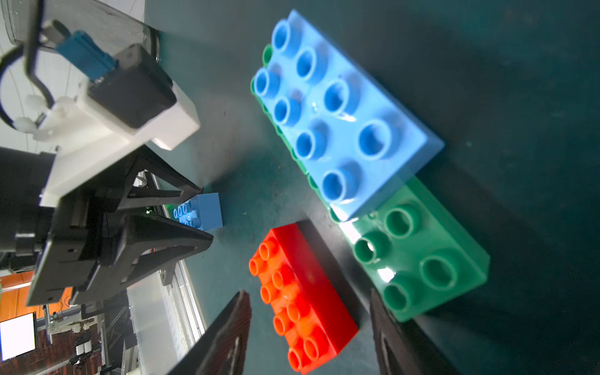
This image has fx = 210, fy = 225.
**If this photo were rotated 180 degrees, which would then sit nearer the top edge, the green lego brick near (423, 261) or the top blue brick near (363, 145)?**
The green lego brick.

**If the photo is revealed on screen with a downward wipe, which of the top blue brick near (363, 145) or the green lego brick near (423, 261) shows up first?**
The top blue brick.

